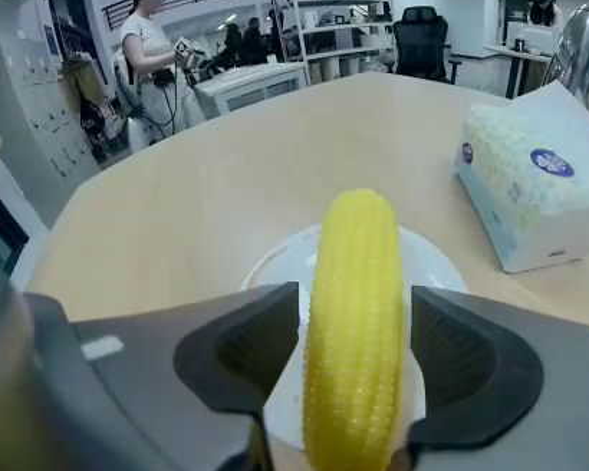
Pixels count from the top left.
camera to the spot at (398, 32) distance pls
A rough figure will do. 119cm.
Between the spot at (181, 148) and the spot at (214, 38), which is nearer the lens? The spot at (181, 148).
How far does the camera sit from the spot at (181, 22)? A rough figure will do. 459cm.
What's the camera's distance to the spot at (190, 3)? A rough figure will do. 425cm.
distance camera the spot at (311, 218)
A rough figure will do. 21cm.
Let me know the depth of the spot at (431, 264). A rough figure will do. 13cm.
